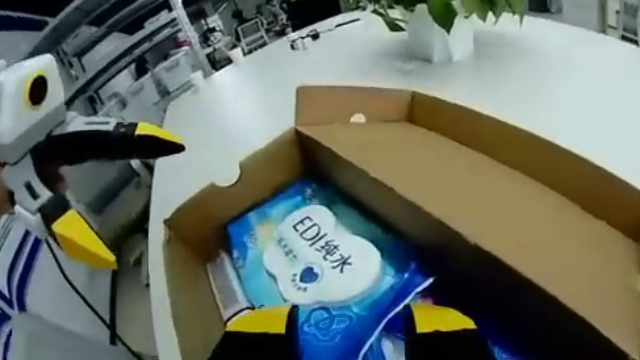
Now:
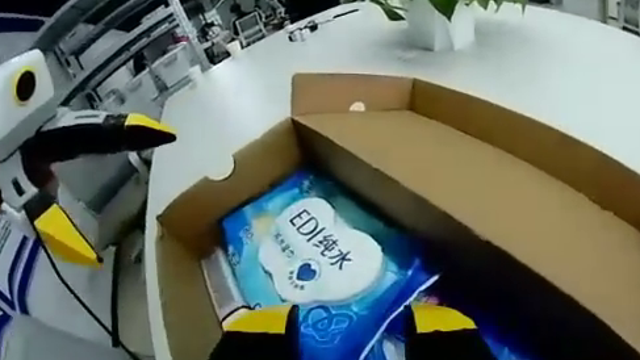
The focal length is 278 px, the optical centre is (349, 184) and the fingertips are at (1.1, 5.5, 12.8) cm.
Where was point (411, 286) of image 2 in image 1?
[408, 288]
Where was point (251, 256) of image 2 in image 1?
[255, 260]
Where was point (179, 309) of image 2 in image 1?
[185, 309]
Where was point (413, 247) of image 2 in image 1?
[409, 252]
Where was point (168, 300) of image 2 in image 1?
[175, 300]
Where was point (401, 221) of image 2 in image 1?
[397, 227]
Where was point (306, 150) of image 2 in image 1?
[308, 159]
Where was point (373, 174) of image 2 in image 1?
[371, 182]
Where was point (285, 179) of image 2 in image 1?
[288, 187]
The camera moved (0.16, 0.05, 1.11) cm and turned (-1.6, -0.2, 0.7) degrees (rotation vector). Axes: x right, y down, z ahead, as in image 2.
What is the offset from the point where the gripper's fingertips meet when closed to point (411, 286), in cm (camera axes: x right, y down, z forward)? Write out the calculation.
Match in image 1: (408, 288)
Lens distortion: small
Corrected for the turn = (408, 288) rotated by (1.6, 0.2, -0.7) degrees = (410, 279)
Shift in y = 279 - 286 = -7 px, too small to triangulate
Estimated depth ≈ 13.9 cm
Right of the camera ≈ 3.3 cm
Down from the camera ≈ 5.5 cm
From the fingertips = (right, down, depth) - fingertips = (3.3, 5.5, 13.9) - (1.1, 5.5, 12.8) = (2.2, 0.0, 1.1) cm
Between the fingers? maybe
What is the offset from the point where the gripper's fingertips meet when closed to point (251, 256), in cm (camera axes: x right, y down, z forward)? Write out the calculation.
Match in image 1: (255, 260)
Lens distortion: small
Corrected for the turn = (255, 260) rotated by (1.6, 0.2, -0.7) degrees = (258, 253)
Shift in x = 258 - 251 = 7 px, too small to triangulate
Estimated depth ≈ 20.8 cm
Right of the camera ≈ -7.9 cm
Down from the camera ≈ 5.8 cm
From the fingertips = (right, down, depth) - fingertips = (-7.9, 5.8, 20.8) - (1.1, 5.5, 12.8) = (-9.0, 0.3, 8.0) cm
Between the fingers? no
